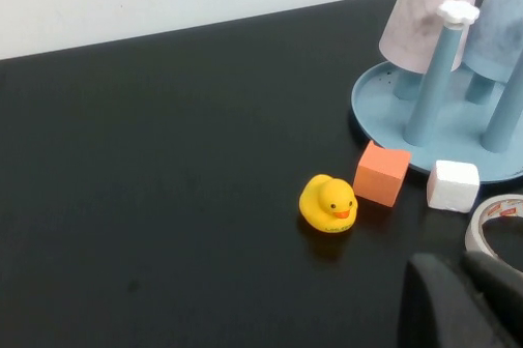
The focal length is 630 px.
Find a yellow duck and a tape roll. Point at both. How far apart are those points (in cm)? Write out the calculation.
Yellow duck: at (327, 202), depth ≈ 50.9 cm
Tape roll: at (506, 205), depth ≈ 54.9 cm
Difference across the image ≈ 16.1 cm
Depth difference = 54.9 − 50.9 = 4.0 cm
Straight-line distance = √(difference across the image² + depth difference²) = √(16.1² + 4.0²) = 16.6 cm
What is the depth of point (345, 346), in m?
0.442
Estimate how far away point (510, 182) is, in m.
0.591
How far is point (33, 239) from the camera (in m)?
0.499
